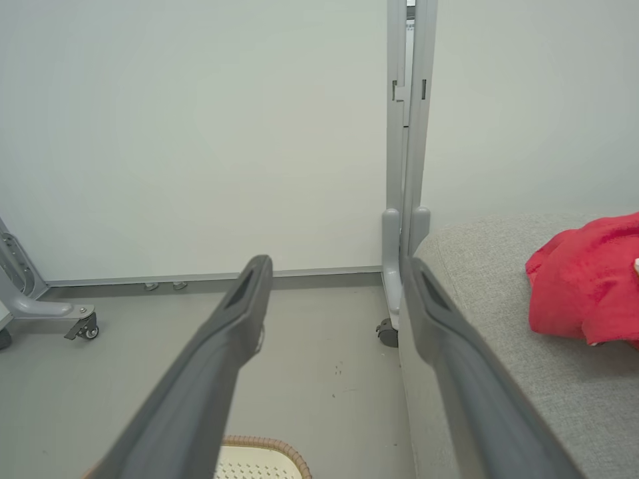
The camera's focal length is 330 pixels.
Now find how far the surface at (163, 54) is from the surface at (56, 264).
Roughly 64.8 centimeters

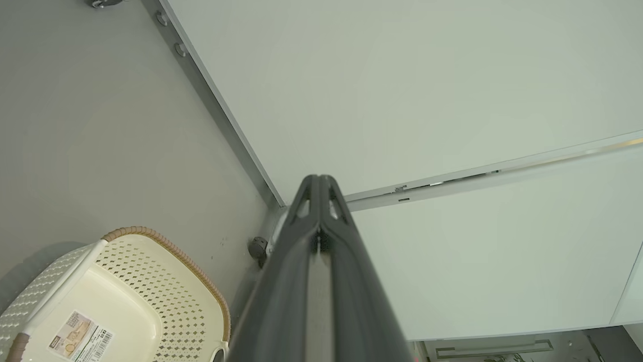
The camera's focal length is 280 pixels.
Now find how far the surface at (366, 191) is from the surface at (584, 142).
Roughly 60.2 centimeters

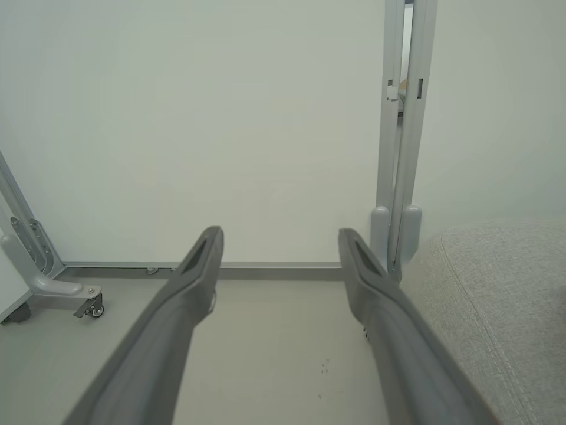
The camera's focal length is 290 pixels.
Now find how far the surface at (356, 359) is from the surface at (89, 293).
Roughly 69.6 centimeters

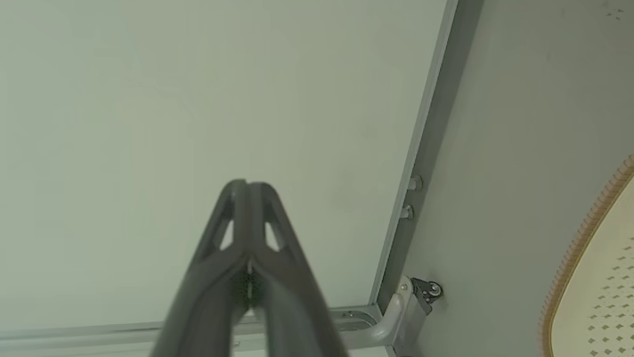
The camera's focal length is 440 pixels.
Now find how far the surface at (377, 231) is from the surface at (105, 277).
Roughly 64.1 centimeters

